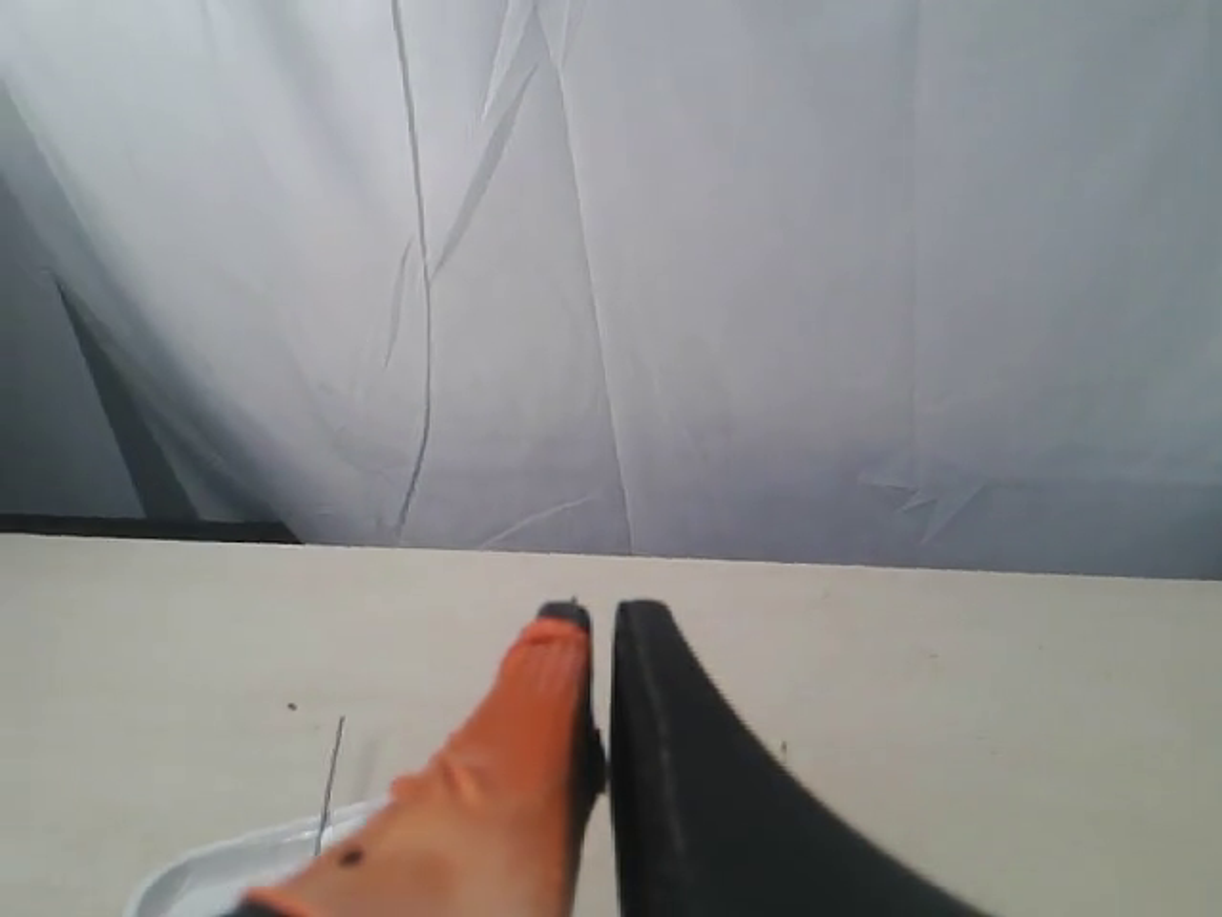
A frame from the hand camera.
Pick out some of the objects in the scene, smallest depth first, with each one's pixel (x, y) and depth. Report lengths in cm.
white plastic tray: [207, 881]; 48.7 cm
white curtain: [896, 281]; 68.0 cm

